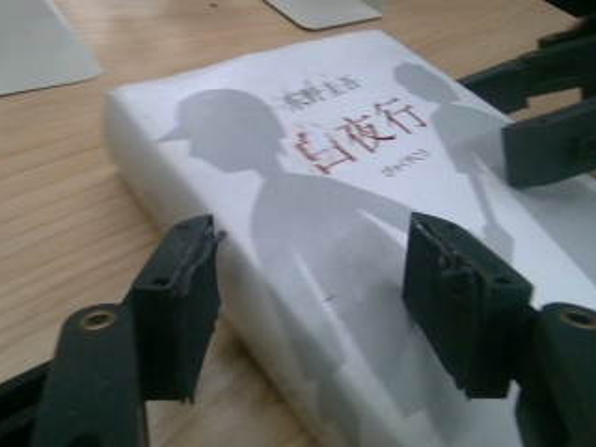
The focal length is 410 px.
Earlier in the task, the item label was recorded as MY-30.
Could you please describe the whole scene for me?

A thick white book with grey silhouettes of figures and reddish title characters on its cover lies on a light wooden surface. Black gripper fingers reach in from the bottom of the view, and another dark, jointed object reaches in from the right. Parts of pale, flat objects are visible along the top edge.

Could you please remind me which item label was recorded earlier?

It was MY-30.

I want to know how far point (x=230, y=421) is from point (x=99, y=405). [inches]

About 3.1 inches.

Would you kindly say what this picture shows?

It shows a thick white book with grey silhouettes on its cover lying on a wooden surface, with black gripper fingers around it.

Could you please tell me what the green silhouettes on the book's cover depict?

The silhouettes are grey, not green, and they depict human figures.

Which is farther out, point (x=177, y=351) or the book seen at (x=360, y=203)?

The book seen at (x=360, y=203).

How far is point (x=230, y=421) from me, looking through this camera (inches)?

About 4.6 inches.

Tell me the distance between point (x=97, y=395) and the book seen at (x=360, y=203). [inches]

About 3.7 inches.

